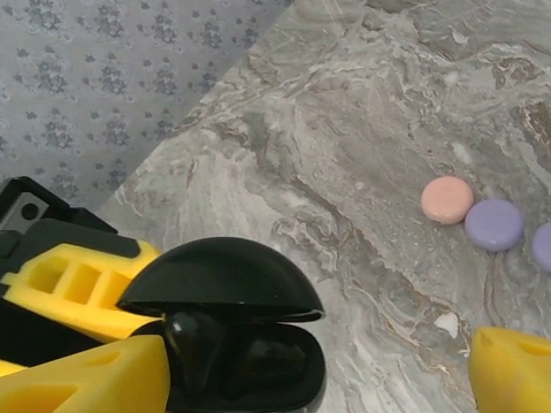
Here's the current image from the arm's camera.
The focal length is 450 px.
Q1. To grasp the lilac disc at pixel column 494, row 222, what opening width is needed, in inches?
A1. ~1.9 inches.

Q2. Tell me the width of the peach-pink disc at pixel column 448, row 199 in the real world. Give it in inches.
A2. ~1.9 inches.

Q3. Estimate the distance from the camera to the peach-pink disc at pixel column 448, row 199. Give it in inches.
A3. ~16.7 inches.

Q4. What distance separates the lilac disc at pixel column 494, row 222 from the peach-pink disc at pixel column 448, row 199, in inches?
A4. ~1.9 inches.

